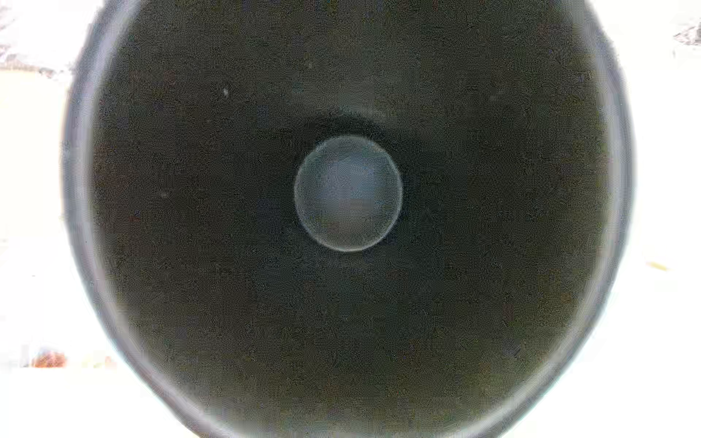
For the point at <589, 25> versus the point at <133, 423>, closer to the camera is the point at <589, 25>.
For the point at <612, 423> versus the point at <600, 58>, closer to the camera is the point at <600, 58>.
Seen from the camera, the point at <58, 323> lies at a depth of 7 in.
